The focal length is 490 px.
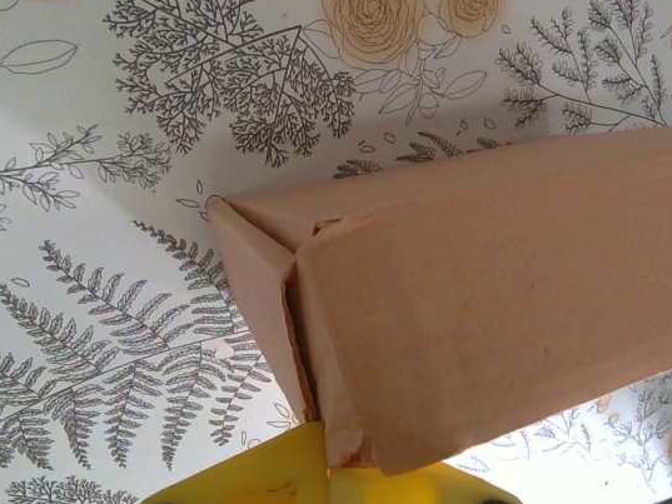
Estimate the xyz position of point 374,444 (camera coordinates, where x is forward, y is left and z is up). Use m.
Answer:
(0.075, -0.006, -0.030)

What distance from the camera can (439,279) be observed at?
84 mm

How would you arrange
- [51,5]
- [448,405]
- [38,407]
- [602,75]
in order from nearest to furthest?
[448,405]
[51,5]
[38,407]
[602,75]

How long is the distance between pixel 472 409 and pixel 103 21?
148 mm

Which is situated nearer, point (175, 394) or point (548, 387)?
point (548, 387)

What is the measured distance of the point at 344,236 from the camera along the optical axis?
8.2 cm

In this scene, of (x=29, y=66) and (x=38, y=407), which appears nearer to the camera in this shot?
(x=29, y=66)

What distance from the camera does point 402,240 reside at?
0.084m

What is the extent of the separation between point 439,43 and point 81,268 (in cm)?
15.5

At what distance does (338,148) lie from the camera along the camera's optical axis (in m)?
0.186

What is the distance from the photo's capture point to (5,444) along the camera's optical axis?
165 mm

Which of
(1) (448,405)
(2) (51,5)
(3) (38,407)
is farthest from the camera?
(3) (38,407)

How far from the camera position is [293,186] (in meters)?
0.182

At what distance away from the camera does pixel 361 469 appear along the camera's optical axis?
0.236ft

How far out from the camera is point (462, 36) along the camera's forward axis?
0.194 meters

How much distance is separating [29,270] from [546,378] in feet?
0.506

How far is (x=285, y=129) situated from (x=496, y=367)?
0.396 ft

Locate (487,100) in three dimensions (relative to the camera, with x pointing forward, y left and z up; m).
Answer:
(0.206, -0.063, 0.063)

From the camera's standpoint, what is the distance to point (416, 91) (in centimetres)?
19.2

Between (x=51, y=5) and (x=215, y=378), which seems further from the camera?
(x=215, y=378)

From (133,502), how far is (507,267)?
0.181 meters

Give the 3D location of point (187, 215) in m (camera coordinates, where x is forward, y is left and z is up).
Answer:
(0.170, 0.052, 0.013)

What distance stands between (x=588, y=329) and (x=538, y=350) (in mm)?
12
